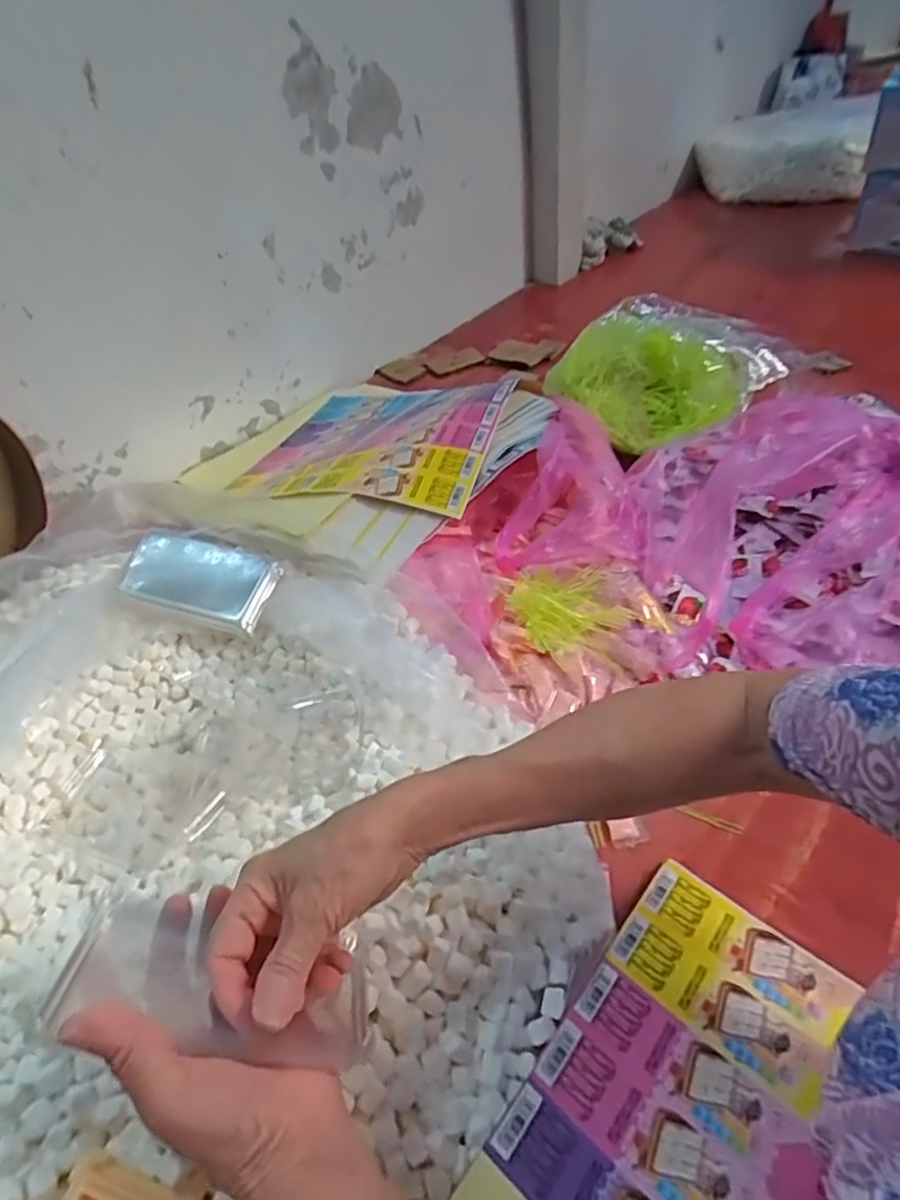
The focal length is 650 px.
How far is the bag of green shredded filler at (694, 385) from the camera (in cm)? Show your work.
Edge pixels: (543, 391), (847, 363)
Physical size ~ 34.9 cm
Apparent size = sqrt((847 - 543)**2 + (391 - 363)**2) = 305 px
Depth = focal length * physical size / apparent size = 650 * 34.9 / 305 = 74.4 cm
